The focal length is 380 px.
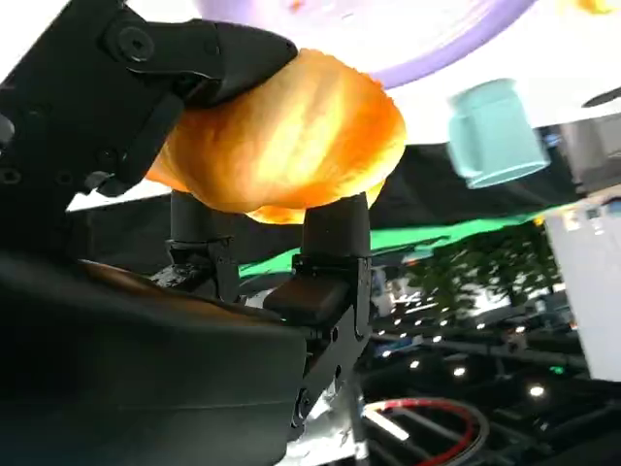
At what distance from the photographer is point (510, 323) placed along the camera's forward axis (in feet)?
15.159

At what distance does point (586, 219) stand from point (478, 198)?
1758mm

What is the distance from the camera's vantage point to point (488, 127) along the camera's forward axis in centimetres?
38.8

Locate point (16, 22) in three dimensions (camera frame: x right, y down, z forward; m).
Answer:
(-0.149, -0.109, 0.192)

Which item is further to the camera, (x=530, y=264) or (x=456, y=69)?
(x=530, y=264)

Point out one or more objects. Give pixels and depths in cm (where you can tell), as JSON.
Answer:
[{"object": "mug", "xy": [496, 131], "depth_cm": 38.6}, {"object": "bread roll", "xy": [286, 141]}, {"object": "plate", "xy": [428, 40], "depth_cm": 26.1}]

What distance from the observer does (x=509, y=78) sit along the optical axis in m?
0.393

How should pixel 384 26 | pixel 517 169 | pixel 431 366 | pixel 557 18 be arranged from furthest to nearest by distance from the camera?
pixel 431 366
pixel 517 169
pixel 557 18
pixel 384 26

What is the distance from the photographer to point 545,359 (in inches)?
172.62

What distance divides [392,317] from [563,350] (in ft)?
6.636

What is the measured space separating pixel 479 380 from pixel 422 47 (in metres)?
5.244

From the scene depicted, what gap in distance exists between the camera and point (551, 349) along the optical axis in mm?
4362

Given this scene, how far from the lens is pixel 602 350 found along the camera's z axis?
2.327 m

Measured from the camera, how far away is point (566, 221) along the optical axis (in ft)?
7.560

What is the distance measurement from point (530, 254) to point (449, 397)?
7.096 feet

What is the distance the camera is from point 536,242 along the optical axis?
3.800 m

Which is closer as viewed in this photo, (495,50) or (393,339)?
(495,50)

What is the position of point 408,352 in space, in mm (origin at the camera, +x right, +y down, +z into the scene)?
(1323, 1586, 5164)
